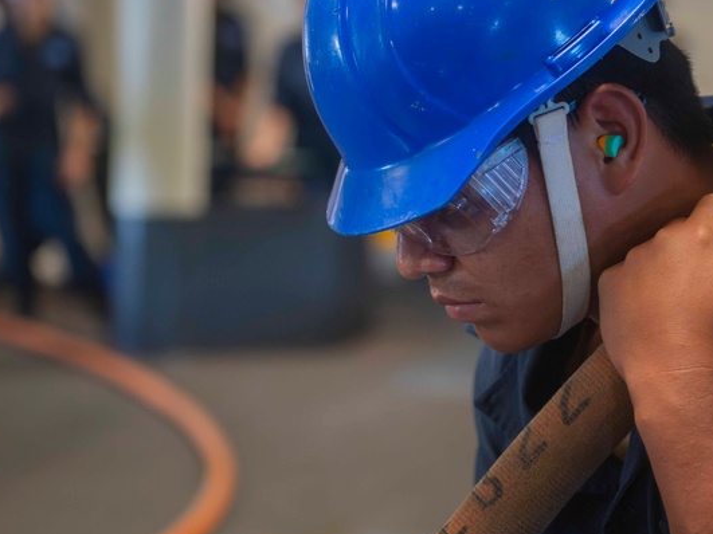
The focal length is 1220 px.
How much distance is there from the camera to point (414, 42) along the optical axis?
44.5 inches

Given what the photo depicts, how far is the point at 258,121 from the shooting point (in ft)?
33.8

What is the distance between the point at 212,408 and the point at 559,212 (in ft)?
15.8

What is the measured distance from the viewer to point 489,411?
4.93 ft

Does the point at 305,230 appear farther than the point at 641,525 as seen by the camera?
Yes

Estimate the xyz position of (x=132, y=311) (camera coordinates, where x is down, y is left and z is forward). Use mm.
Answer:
(251, 1246, 6802)

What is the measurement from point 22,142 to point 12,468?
3.01 meters

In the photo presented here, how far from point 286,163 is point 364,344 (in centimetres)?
147

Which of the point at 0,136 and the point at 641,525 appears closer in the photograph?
the point at 641,525

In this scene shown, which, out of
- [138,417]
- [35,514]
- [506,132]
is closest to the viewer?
[506,132]

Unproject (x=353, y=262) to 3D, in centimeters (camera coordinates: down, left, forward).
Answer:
(-3, 2, 730)

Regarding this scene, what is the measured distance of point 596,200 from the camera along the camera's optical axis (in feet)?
3.89

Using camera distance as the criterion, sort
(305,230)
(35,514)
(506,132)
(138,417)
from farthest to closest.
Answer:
1. (305,230)
2. (138,417)
3. (35,514)
4. (506,132)

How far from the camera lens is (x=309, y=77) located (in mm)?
1243

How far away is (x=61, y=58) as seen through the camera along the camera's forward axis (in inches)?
293

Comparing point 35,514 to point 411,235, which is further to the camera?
point 35,514

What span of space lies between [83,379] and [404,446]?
1984 millimetres

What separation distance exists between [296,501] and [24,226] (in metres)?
3.60

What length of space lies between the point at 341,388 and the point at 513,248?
16.9 feet

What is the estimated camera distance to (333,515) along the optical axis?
450 centimetres

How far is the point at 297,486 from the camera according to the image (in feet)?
15.8

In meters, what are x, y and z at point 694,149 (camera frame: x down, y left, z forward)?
(-0.12, -0.35, 1.24)

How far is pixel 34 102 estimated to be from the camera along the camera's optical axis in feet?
24.4
